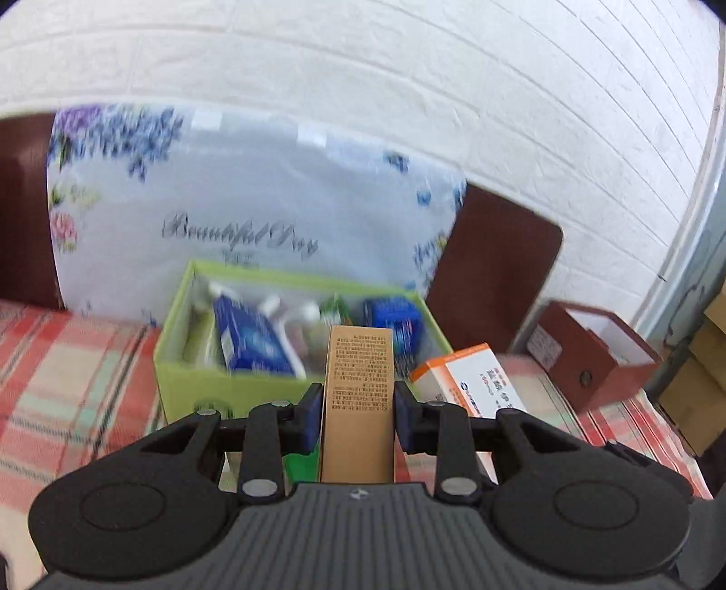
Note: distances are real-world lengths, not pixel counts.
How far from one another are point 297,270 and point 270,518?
33.7 cm

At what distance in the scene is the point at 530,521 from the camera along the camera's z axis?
0.149 feet

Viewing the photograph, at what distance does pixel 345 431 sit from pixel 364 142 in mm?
295

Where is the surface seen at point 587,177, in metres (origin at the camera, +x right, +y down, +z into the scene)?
(0.364, -0.206, 0.414)

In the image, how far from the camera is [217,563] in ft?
0.124

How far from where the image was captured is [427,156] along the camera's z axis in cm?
35.6

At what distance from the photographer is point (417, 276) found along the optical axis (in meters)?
0.417

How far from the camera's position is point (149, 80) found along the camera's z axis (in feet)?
0.772

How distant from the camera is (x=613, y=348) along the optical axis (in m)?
0.602

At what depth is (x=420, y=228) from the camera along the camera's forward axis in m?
0.381

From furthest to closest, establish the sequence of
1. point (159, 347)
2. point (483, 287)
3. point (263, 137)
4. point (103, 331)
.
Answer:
1. point (483, 287)
2. point (103, 331)
3. point (263, 137)
4. point (159, 347)

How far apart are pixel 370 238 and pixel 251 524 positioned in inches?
13.64

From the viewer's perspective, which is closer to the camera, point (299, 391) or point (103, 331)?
point (299, 391)

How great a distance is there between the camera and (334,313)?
1.276 ft

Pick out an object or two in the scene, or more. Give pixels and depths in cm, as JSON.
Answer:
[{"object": "green box", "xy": [227, 386], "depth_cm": 23.8}, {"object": "slim golden-brown carton", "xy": [359, 363], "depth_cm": 14.5}, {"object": "brown open box", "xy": [595, 354], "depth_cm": 42.1}]

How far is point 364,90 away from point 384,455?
1.101 ft

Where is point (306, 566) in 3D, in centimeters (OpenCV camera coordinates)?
(-0.8, 4.0, 4.0)

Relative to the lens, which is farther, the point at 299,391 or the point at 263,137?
the point at 263,137
